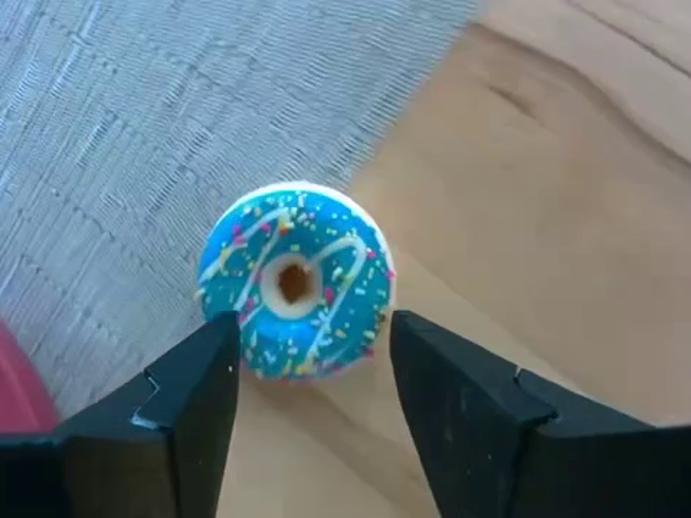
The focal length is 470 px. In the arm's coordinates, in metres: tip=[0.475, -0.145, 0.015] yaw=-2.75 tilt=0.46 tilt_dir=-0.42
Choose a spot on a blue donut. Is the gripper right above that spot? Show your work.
Blue donut: at (297, 300)
Going straight down, the gripper lands at: (326, 339)
Error right in the image ≈ -0.008 m
Error up in the image ≈ 0.009 m
Image right, in the arm's axes = (cos(yaw), sin(yaw)) = (cos(-2.75), sin(-2.75)) = (-0.924, -0.382)
Image up, in the arm's axes = (-sin(yaw), cos(yaw)) = (0.382, -0.924)
Move = error right × image right + error up × image up = -0.008 × (-0.924, -0.382) + 0.009 × (0.382, -0.924) = (0.011, -0.005) m
New position = tip + move = (0.475, -0.145) + (0.011, -0.005) = (0.486, -0.150) m
Length of the move = √(0.011² + (-0.005)²) = 0.012 m
Lined up (within 0.02 m)? 0.012 < 0.02, so yes
